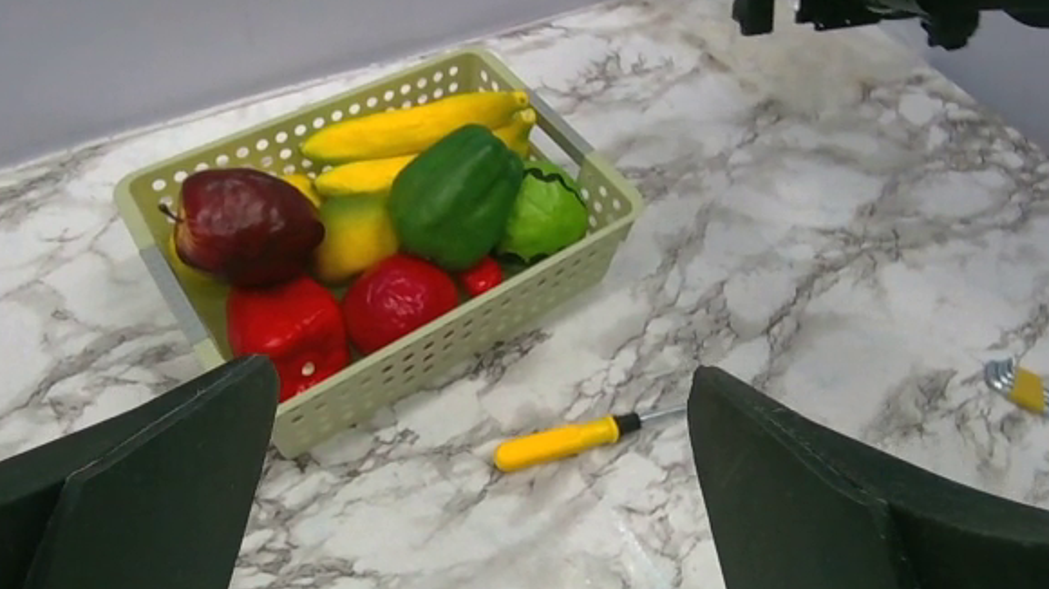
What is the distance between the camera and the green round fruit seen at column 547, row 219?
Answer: 48.2 cm
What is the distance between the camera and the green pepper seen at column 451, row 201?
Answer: 43.9 cm
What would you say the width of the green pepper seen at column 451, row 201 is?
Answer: 9.1 cm
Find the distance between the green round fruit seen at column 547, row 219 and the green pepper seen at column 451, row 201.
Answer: 7.6 cm
